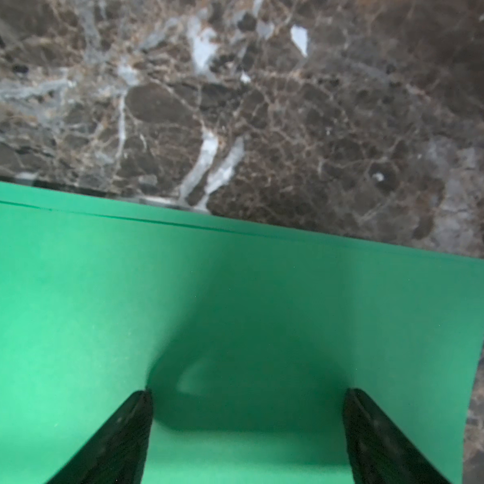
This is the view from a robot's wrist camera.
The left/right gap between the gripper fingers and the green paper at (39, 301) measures 7.1 cm to the left.
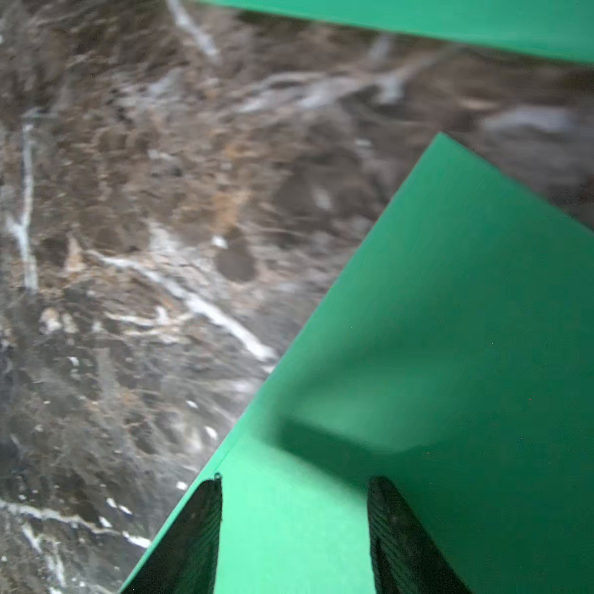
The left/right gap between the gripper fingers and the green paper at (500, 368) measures 5.0 cm to the right.
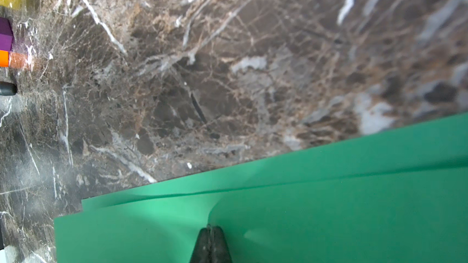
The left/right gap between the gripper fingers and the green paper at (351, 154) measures 4.9 cm to the right.
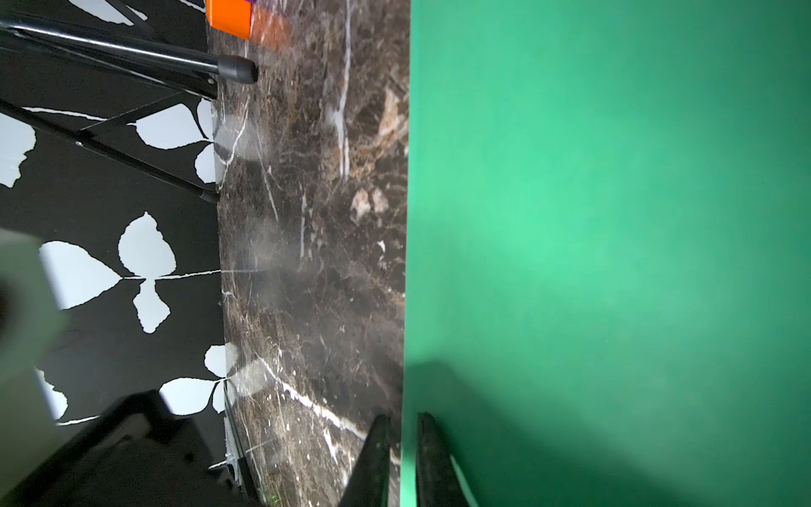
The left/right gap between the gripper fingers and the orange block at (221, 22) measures 14.7 cm to the left.
